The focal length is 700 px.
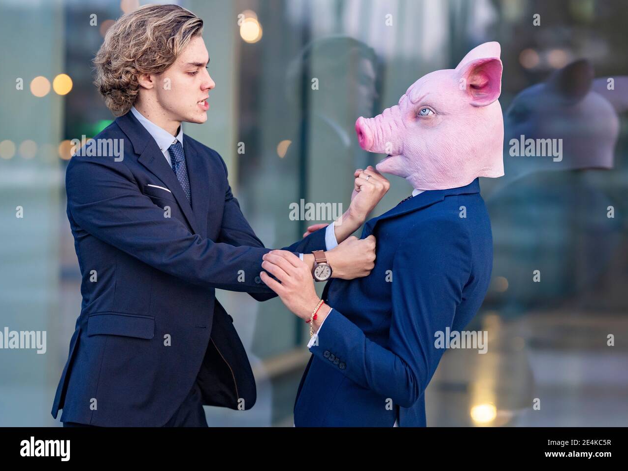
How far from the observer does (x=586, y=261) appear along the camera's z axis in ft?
17.8

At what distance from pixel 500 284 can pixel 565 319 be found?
63cm

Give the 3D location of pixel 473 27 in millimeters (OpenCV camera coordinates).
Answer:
(1106, -1443, 4884)

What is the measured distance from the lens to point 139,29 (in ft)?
7.09

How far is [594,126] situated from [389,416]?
366 cm

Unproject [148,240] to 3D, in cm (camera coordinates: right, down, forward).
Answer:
(-48, 1, 204)

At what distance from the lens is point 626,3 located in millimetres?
5147

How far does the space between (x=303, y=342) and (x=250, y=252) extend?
108 inches

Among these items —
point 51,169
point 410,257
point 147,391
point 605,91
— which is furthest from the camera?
point 605,91

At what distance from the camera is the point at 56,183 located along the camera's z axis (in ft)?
12.8

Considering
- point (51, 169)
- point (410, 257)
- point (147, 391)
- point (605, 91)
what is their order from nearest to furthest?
point (410, 257)
point (147, 391)
point (51, 169)
point (605, 91)

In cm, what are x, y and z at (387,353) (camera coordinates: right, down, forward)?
(19, 30, 178)

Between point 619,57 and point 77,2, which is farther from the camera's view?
point 619,57

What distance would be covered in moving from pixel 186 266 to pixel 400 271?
649 mm

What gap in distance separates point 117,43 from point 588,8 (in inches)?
158

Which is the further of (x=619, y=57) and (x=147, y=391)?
(x=619, y=57)

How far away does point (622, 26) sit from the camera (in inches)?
202

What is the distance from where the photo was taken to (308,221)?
15.6 feet

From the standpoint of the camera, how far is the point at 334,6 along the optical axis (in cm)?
457

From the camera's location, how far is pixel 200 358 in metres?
2.23

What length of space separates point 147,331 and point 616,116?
420cm

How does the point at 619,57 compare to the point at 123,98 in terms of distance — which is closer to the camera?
the point at 123,98

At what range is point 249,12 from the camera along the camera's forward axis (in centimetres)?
449
